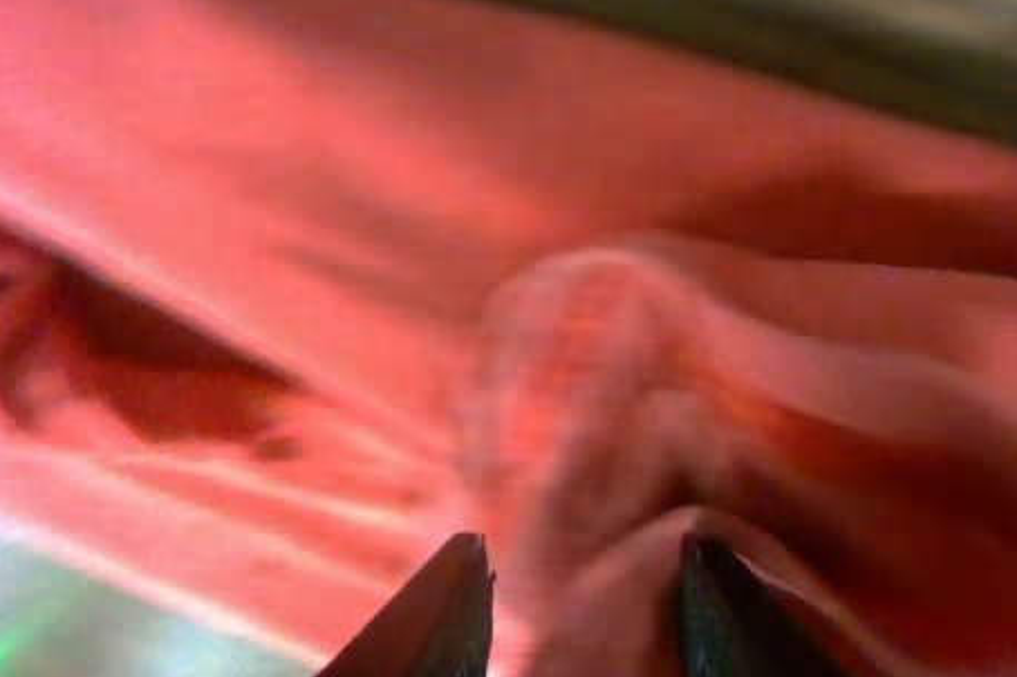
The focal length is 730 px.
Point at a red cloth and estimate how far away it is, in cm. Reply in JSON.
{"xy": [267, 142], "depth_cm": 8.8}
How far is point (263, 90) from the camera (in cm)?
8.6
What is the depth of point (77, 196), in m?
0.10
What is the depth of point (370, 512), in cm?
12.5
